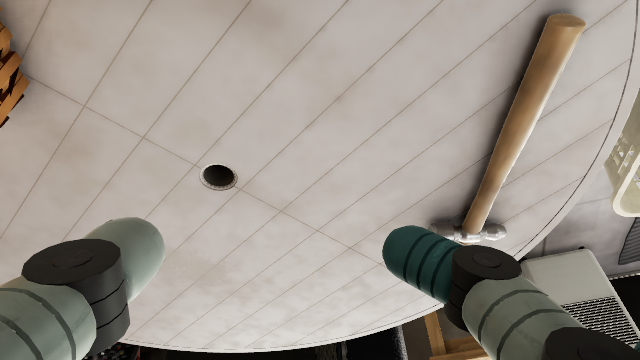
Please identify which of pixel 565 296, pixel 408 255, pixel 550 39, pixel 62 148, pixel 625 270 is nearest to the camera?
pixel 408 255

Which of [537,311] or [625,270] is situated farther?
[625,270]

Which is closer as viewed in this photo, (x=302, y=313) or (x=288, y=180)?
(x=288, y=180)

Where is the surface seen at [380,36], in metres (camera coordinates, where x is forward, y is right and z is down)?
(0.399, 0.055, -0.130)

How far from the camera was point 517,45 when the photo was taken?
1.353 feet

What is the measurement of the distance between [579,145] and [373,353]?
1253mm

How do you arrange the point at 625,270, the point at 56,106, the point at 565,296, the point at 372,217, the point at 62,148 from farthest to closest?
the point at 625,270, the point at 565,296, the point at 372,217, the point at 62,148, the point at 56,106

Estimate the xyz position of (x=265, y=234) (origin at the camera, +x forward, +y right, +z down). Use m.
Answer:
(0.589, -0.073, 0.073)

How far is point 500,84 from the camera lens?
442 mm

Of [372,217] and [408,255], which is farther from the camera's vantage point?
[372,217]

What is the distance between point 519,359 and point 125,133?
433mm

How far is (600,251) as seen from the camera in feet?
6.357

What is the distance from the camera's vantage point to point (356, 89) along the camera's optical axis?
43.7cm

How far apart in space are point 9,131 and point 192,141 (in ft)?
0.602

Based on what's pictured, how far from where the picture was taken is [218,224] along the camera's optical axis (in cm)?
57.0

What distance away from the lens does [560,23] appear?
14.83 inches

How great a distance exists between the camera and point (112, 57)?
401 mm

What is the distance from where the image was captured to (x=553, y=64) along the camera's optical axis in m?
0.400

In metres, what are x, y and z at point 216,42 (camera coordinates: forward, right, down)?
(0.396, -0.093, -0.124)

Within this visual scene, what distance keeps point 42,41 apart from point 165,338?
56.2cm

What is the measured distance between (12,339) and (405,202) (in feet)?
1.566

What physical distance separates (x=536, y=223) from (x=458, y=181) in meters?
0.154

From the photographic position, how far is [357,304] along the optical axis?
0.729m
